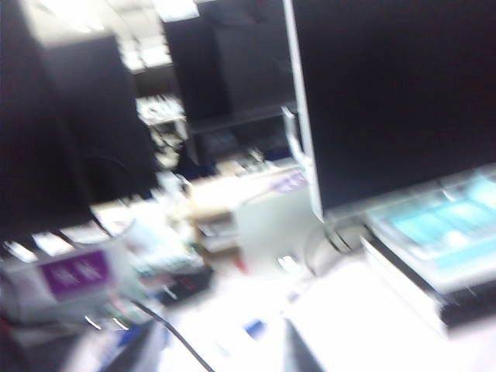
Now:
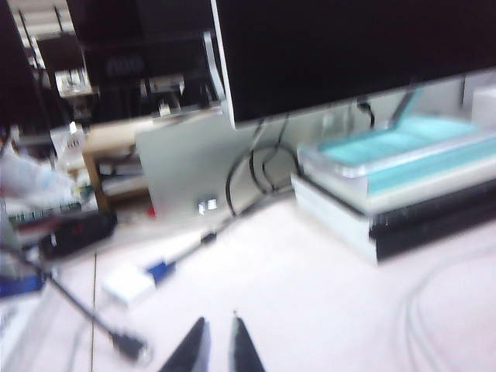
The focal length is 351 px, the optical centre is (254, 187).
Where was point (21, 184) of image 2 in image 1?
[140, 241]
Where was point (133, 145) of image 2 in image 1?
[230, 213]
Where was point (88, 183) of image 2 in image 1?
[191, 239]
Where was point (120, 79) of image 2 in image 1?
[215, 150]
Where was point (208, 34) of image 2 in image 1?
[287, 109]
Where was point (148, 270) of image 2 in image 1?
[246, 327]
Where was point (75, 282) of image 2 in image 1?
[188, 331]
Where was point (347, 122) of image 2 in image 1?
hidden
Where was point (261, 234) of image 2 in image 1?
[338, 296]
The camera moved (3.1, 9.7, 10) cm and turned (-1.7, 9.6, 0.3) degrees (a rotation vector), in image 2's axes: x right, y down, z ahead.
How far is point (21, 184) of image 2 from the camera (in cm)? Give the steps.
Match in image 1: (140, 241)
Lens distortion: small
Corrected for the turn = (140, 241) rotated by (1.7, -9.6, -0.3) degrees = (72, 235)
Shift in x = 72 - 21 = 51 px
Pixels from centre = 72 - 254 = -182 px
Depth = (focal length · move right - pixels from centre · move ahead) / shift = (351 · 3.1 - (-182) · 10) / 51 = (1088.1 - (-1820)) / 51 = 2908.1 / 51 = 57.0 cm
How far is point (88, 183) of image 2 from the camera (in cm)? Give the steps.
Match in image 1: (191, 239)
Lens distortion: small
Corrected for the turn = (191, 239) rotated by (1.7, -9.6, -0.3) degrees = (128, 231)
Shift in y = 231 - 183 = 48 px
Pixels from centre = 231 - 187 = 44 px
Depth = (focal length · move down - pixels from centre · move ahead) / shift = (351 · 9.7 - 44 · 10) / 48 = (3404.7 - 440) / 48 = 2964.7 / 48 = 61.8 cm
